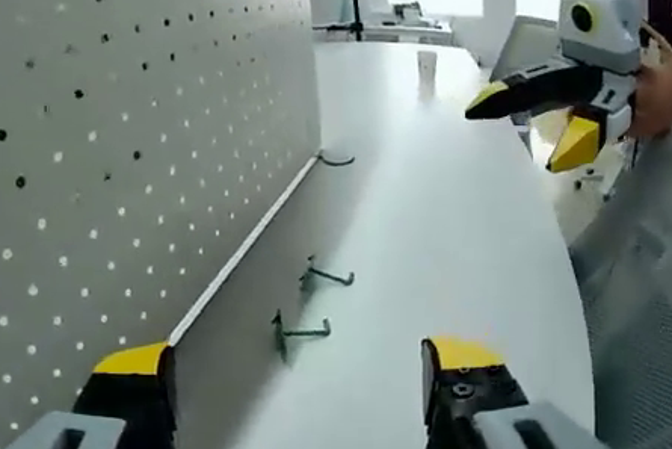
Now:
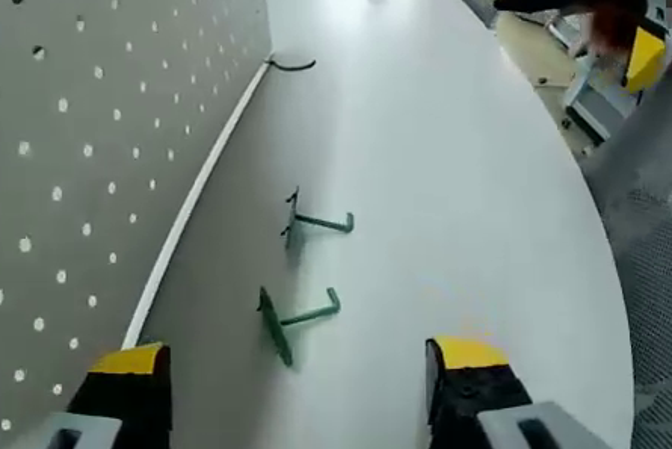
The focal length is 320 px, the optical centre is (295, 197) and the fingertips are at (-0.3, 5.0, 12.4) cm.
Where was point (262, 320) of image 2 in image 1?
[273, 333]
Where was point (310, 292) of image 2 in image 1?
[311, 324]
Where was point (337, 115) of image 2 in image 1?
[365, 200]
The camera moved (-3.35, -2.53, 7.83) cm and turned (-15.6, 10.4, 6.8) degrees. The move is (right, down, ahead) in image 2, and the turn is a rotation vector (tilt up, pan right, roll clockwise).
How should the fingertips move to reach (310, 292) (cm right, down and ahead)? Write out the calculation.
Same point in image 1: (311, 324)
Lens distortion: too large to triangulate
Depth ≈ 18.2 cm
Right of the camera ≈ 0.9 cm
Down from the camera ≈ 5.6 cm
Offset = (right, down, depth) − fingertips = (0.9, 5.6, 18.2) − (-0.3, 5.0, 12.4) = (1.2, 0.6, 5.8) cm
Would the fingertips close on that exact spot? no
